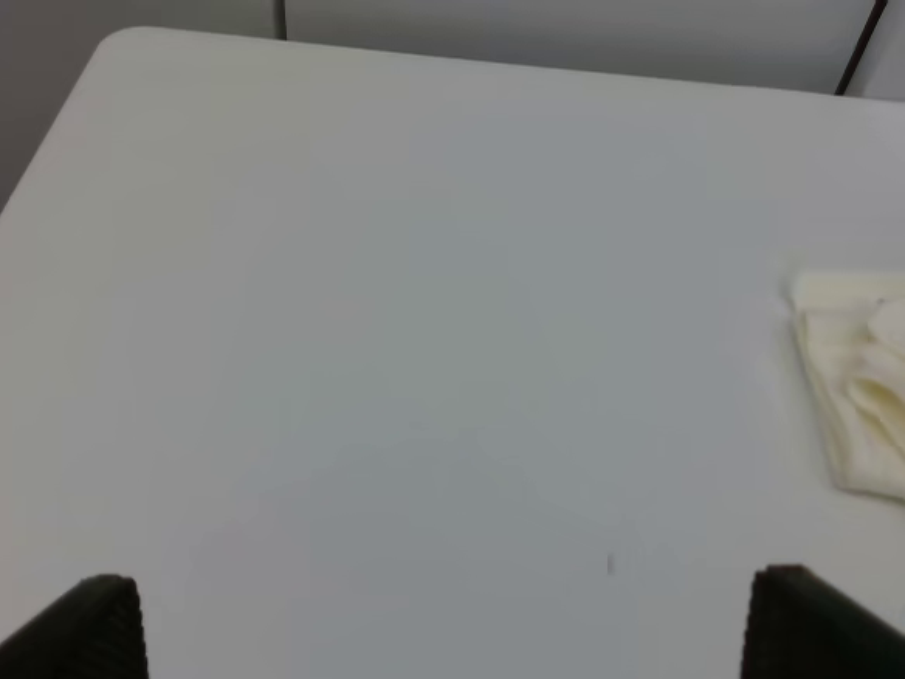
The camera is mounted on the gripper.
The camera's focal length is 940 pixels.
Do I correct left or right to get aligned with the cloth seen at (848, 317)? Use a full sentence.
To grasp the cloth seen at (848, 317), the jaws have to slide right.

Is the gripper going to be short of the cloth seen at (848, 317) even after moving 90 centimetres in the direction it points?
No

